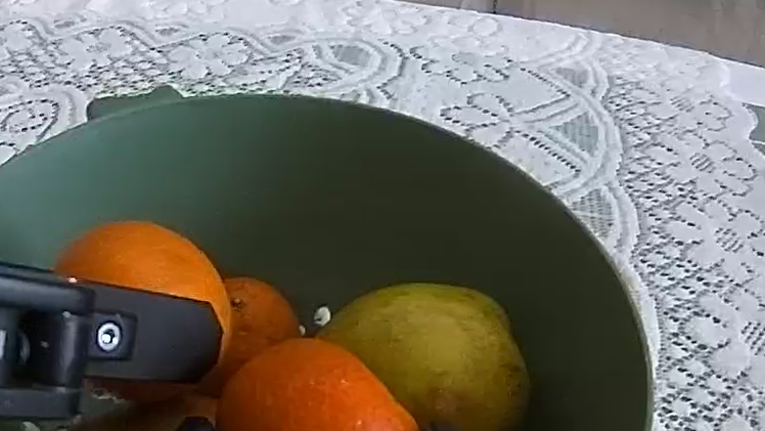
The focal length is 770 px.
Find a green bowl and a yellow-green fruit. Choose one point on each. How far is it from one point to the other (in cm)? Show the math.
Green bowl: pixel (323, 199), depth ≈ 25.7 cm
Yellow-green fruit: pixel (443, 351), depth ≈ 19.8 cm
Difference across the image ≈ 5.4 cm
Depth difference = 25.7 - 19.8 = 5.9 cm
Distance = sqrt(difference across the image^2 + depth difference^2) = sqrt(5.4^2 + 5.9^2) = 8.0 cm
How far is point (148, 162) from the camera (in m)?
0.249
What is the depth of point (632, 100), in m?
0.424
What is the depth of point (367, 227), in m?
0.254
